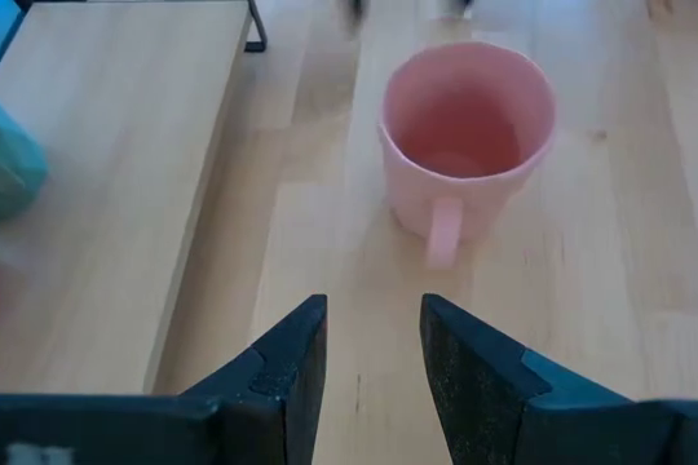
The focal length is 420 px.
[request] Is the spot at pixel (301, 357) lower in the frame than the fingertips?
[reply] yes
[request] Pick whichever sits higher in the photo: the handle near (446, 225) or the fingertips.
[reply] the handle near (446, 225)
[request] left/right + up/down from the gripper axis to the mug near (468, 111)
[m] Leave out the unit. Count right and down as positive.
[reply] (+0.073, -0.040)
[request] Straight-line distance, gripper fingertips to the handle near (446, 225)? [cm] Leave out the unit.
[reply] 12.1
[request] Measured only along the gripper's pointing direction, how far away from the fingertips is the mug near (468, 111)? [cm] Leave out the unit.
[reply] 17.4
